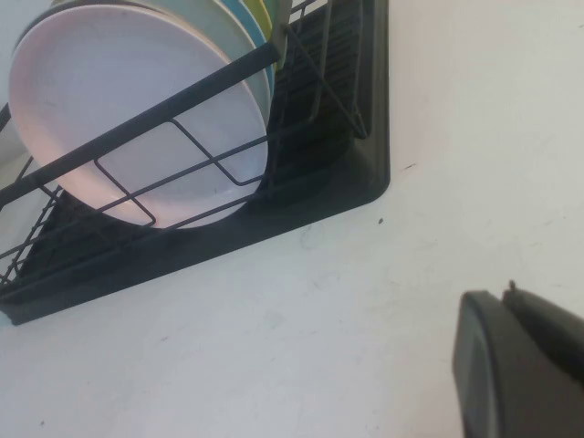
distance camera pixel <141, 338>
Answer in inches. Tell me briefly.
Roughly 16.5 inches from the viewpoint.

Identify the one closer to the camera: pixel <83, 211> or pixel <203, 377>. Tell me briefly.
Pixel <203, 377>.

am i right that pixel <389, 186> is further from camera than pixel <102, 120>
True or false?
False

